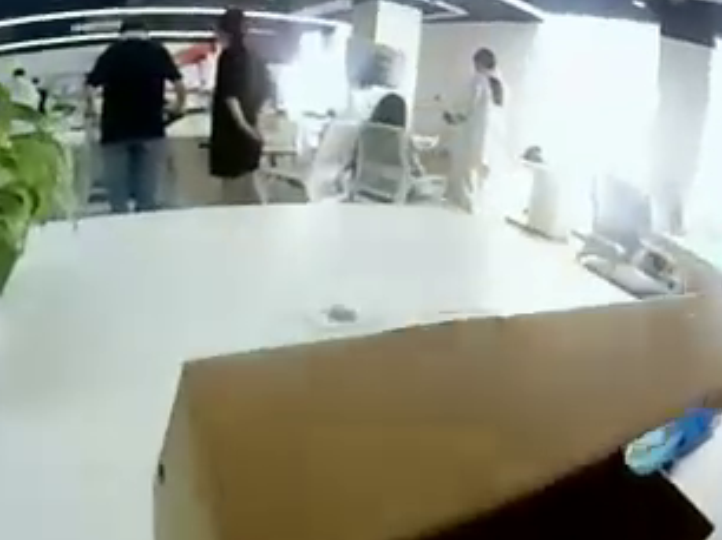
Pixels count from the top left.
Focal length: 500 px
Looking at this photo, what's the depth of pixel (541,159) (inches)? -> 193.8 in
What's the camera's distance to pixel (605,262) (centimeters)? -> 268.9 cm
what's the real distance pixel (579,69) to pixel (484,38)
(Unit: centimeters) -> 130.9 cm
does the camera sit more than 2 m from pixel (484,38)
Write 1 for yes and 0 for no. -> 1
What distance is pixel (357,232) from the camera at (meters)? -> 1.003 m
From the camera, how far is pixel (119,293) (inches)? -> 23.5 in
